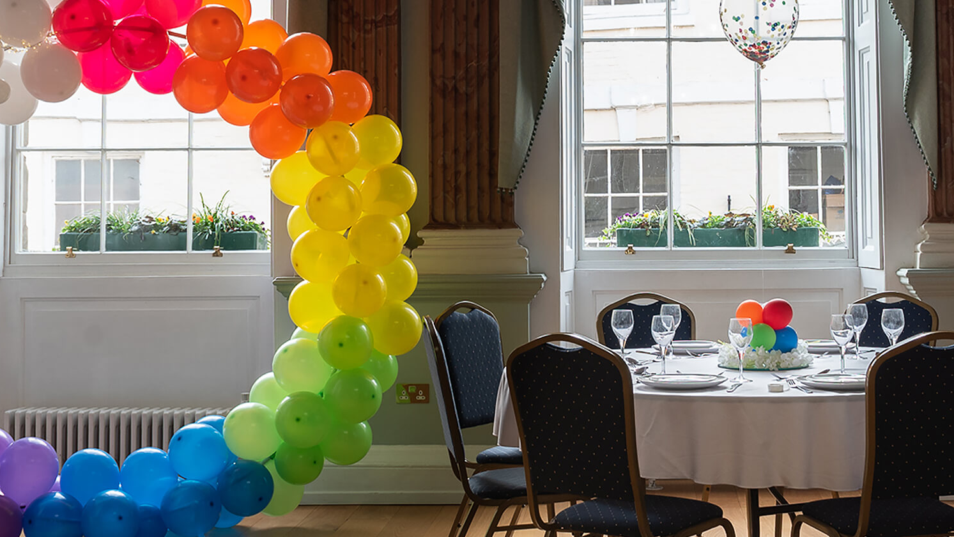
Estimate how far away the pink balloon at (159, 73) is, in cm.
329.5
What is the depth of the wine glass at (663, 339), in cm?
282.0
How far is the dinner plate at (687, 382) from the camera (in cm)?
254.5
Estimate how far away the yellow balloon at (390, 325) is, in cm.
326.6
